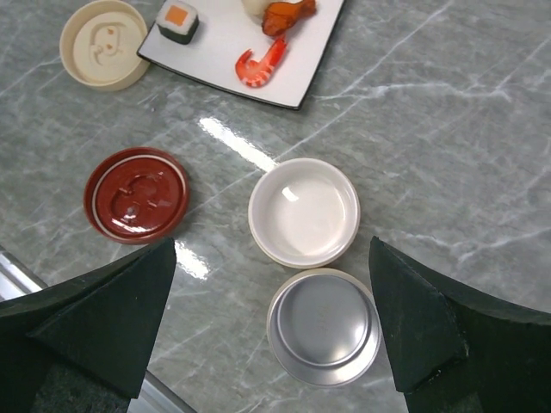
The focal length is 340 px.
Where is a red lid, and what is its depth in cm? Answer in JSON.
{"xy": [136, 193], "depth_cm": 40.0}
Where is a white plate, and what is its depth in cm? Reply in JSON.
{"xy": [303, 204], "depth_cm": 38.5}
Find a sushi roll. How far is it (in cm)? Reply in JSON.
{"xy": [176, 21], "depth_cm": 40.0}
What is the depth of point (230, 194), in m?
0.409
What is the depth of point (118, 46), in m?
0.436
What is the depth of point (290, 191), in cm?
38.5
